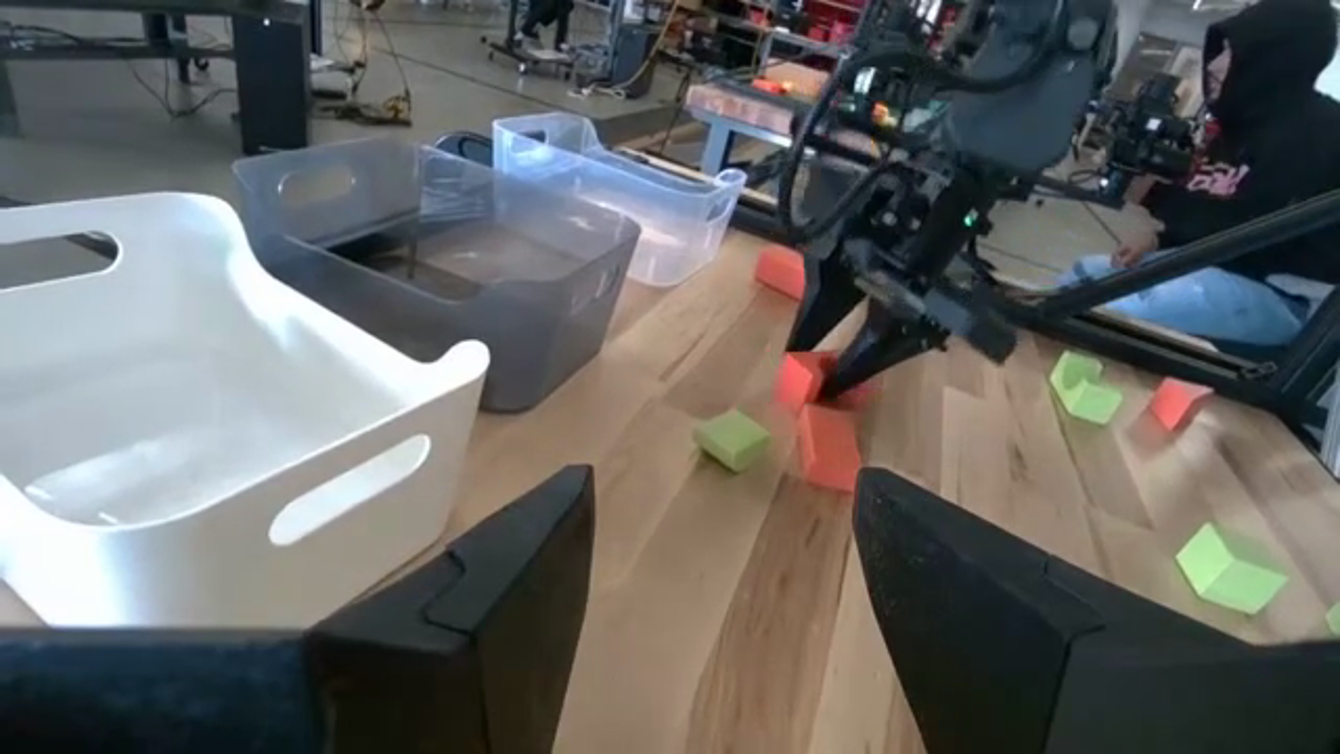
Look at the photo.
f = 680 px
Suppose the picture is reflected across a vertical line. Would the red block near <825, 432> then sit to the right or left of the green block near <1236, 577>?
right
A pointer held at the red block near <825, 432> should indicate the green block near <1236, 577>. Which way in the image does it aim horizontally, right or left?
right
Someone facing the camera is told to glance toward the opaque white bin near <235, 440>. With 12 o'clock straight ahead, should they glance nearer 9 o'clock or 3 o'clock?
3 o'clock
